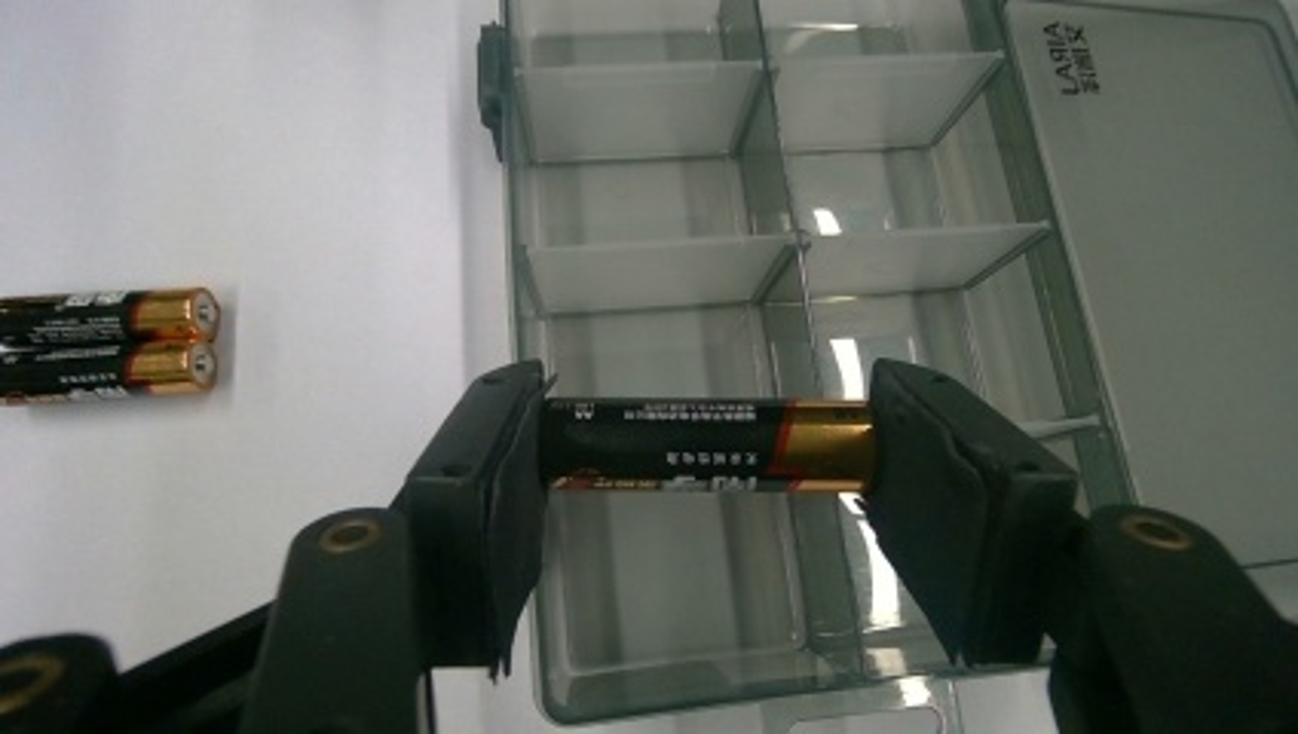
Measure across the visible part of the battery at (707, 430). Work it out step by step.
True size ≈ 1.1 cm
Endpoints: (707, 399), (707, 484)
Apparent size = 484 - 399 = 85 px
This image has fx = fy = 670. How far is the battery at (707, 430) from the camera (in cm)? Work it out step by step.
Depth = focal length * true size / apparent size = 670 * 1.1 / 85 = 8.7 cm
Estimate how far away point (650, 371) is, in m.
0.185
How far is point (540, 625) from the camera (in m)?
0.133
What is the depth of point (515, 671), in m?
0.166
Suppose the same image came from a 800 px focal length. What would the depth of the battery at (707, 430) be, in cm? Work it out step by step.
Depth = focal length * true size / apparent size = 800 * 1.1 / 85 = 10.4 cm
